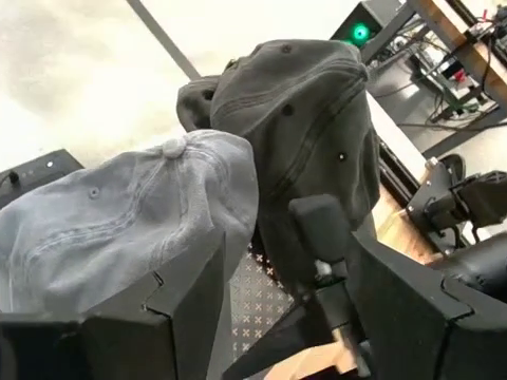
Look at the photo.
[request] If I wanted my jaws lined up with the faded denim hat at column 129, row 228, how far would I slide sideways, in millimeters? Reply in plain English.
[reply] The left/right gap between the gripper fingers and the faded denim hat at column 129, row 228 measures 90 mm left.
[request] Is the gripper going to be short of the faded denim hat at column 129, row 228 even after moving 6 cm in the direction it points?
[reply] yes
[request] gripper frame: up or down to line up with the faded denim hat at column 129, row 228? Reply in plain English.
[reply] In gripper coordinates, pointing straight at the faded denim hat at column 129, row 228 requires the gripper to move down.
